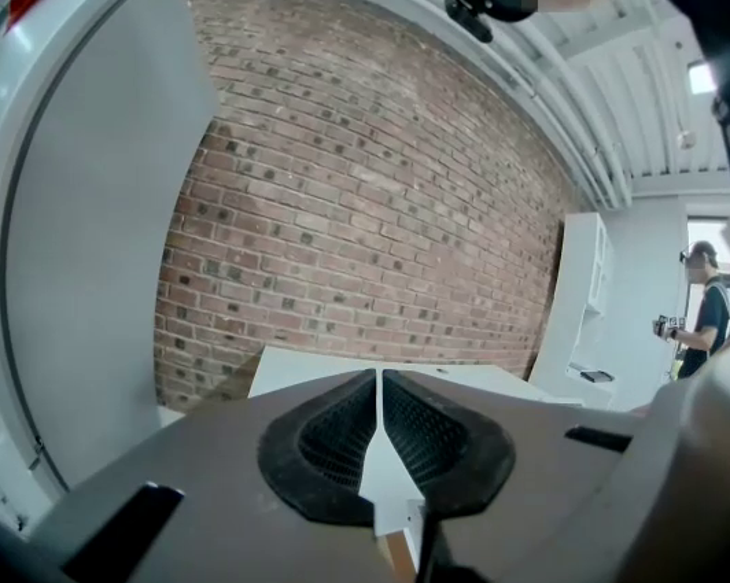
Tell me the distance between the camera and pixel column 346, row 104. In cm, please. Return JSON.
Answer: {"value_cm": 60.2}
Tell me the distance from the viewpoint to pixel column 544, row 235. In cm, please. Return JSON.
Answer: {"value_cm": 111.4}
Compare the depth of pixel column 442, row 331 and pixel column 320, row 295. Which is farther? Return JSON.
Answer: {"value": "pixel column 442, row 331"}
i need the depth for pixel column 365, row 228
In cm, please. Return JSON.
Answer: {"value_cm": 72.2}
Between pixel column 365, row 228 and pixel column 346, row 104, how far is it? In cm, please. Return JSON.
Answer: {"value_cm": 49.2}
Pixel column 206, row 213 — depth? In cm, please. Return JSON.
Answer: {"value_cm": 54.5}
Distance of pixel column 216, row 181 from the lens? In cm, please. Return JSON.
Answer: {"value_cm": 53.4}
